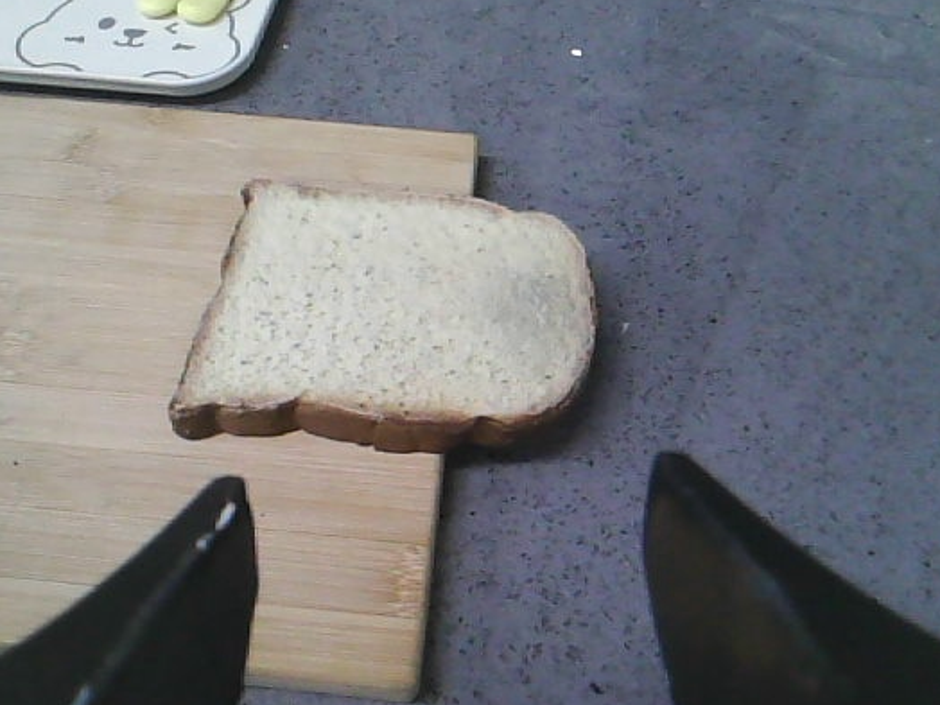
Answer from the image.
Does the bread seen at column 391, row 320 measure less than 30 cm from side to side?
Yes.

